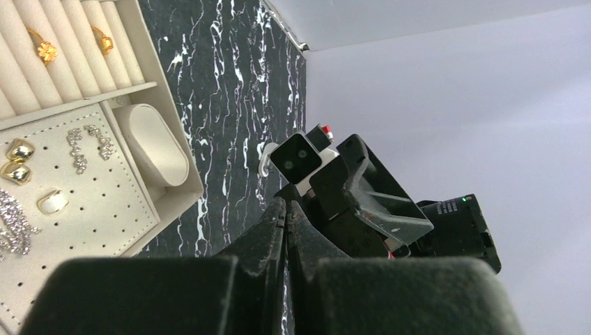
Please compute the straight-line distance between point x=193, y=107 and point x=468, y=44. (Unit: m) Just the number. 0.665
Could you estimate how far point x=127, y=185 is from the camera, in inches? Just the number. 8.4
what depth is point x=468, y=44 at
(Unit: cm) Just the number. 70.3
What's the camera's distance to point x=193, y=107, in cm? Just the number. 39.1
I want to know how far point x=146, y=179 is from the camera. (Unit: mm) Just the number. 230
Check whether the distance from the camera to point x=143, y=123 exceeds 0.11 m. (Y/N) Y
